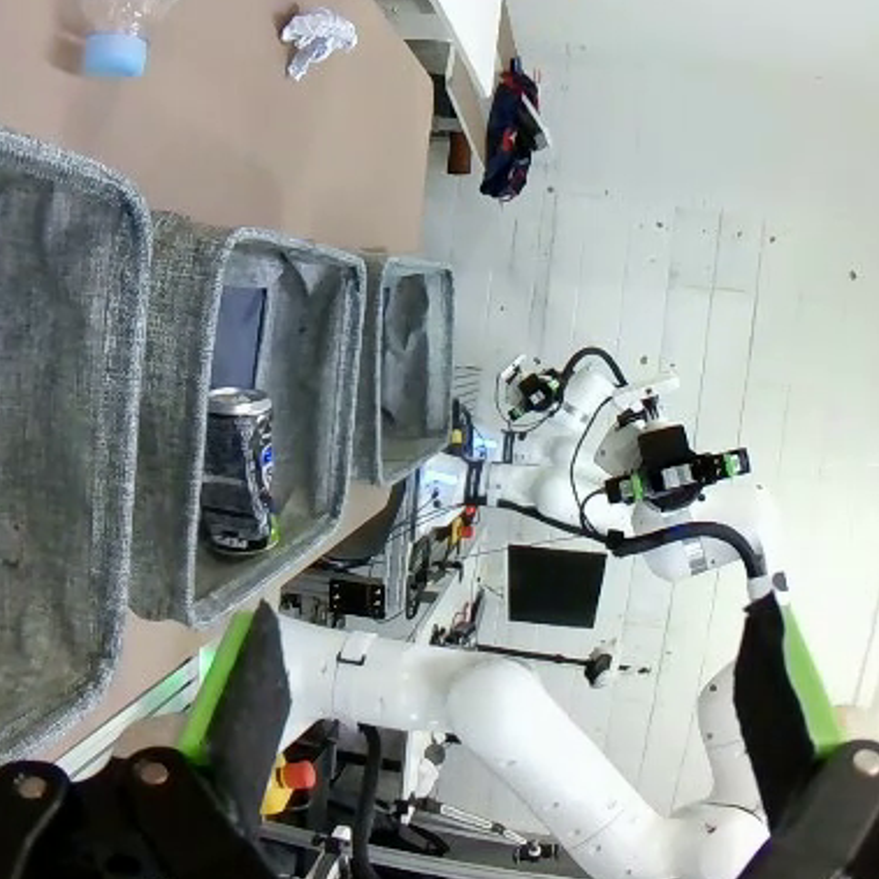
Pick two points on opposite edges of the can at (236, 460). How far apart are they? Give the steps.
True size ≈ 11.8 cm
Edge pixels: (232, 387), (242, 554)
Size in pixels = √((242 − 232)² + (554 − 387)²) = 167 px
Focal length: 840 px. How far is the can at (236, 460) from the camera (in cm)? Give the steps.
Depth = focal length × true size / size in pixels = 840 × 11.8 / 167 = 59.4 cm
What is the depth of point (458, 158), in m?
3.017
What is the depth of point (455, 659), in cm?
96.7
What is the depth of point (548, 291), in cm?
385.7
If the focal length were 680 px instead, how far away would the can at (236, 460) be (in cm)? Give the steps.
Depth = focal length × true size / size in pixels = 680 × 11.8 / 167 = 48.0 cm
